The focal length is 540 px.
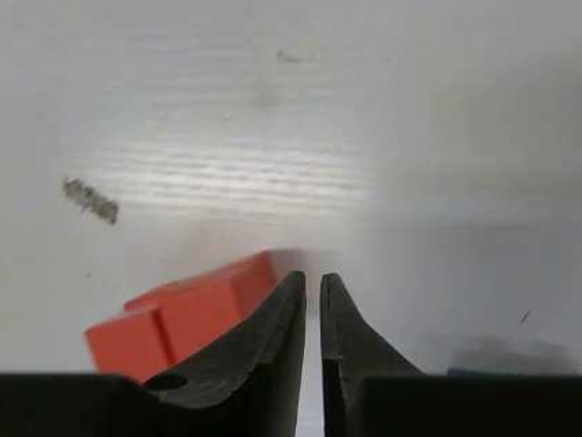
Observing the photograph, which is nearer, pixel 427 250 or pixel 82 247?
pixel 427 250

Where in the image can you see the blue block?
(485, 374)

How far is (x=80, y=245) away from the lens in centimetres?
26.7

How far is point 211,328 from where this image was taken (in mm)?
191

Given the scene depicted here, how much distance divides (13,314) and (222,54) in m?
0.17

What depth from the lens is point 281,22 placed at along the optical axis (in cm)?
23.4

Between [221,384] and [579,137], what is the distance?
0.20m

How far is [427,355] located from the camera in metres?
0.23

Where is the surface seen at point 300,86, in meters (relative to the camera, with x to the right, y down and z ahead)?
(0.004, -0.057, 0.235)

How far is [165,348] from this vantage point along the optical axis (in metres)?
0.20

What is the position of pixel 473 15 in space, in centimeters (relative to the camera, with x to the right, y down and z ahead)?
(7.5, -8.4, 21.6)

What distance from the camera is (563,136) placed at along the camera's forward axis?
0.21 meters

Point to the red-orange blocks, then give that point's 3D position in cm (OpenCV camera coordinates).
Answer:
(191, 311), at (-3.5, 3.3, 19.3)

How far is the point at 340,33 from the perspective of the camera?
22.9 centimetres

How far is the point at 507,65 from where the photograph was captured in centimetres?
21.5

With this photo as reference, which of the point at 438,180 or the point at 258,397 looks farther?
the point at 438,180

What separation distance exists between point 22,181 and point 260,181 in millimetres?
119

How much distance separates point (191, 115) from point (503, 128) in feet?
0.45
